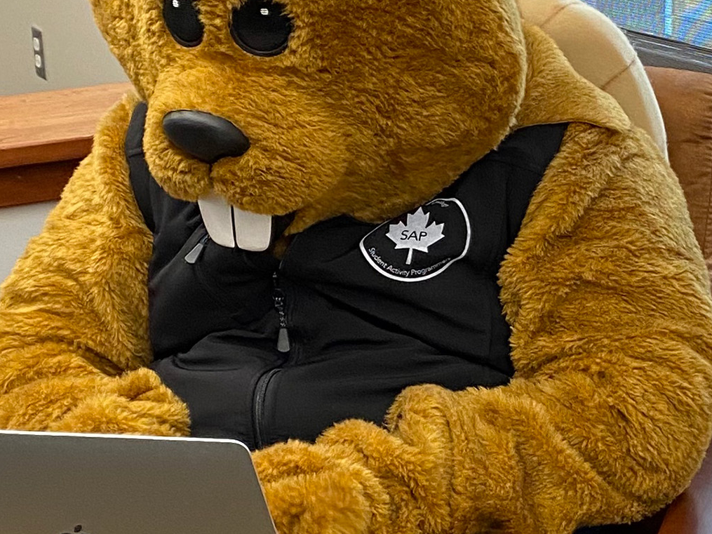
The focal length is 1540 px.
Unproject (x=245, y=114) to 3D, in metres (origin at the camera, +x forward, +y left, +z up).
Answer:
(1.12, 0.08, 0.11)

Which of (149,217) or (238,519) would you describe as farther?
(149,217)

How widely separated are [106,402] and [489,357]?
1.02 ft

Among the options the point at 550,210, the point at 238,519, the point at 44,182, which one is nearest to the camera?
the point at 238,519

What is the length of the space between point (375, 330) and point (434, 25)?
273mm

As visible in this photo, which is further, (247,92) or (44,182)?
(44,182)

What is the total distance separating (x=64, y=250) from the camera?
53.4 inches

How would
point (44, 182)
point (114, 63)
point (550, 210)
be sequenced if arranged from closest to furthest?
point (550, 210) → point (44, 182) → point (114, 63)

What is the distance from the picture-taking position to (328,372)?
1268 millimetres

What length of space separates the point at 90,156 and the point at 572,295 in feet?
1.56

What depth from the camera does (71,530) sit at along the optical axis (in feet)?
3.42

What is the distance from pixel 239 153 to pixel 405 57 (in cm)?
14

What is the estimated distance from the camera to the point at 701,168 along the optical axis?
1384mm

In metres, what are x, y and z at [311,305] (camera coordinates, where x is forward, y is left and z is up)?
(1.29, 0.04, -0.03)

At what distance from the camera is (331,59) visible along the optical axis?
1141 mm

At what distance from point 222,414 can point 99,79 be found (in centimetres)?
218

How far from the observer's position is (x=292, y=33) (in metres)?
1.14

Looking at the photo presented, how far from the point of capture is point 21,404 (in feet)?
4.21

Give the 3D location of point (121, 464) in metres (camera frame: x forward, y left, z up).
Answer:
(0.99, 0.15, -0.12)

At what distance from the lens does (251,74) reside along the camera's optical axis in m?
1.14

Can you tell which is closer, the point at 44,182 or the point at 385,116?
the point at 385,116

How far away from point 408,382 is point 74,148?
59 centimetres

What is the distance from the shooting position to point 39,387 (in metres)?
1.28
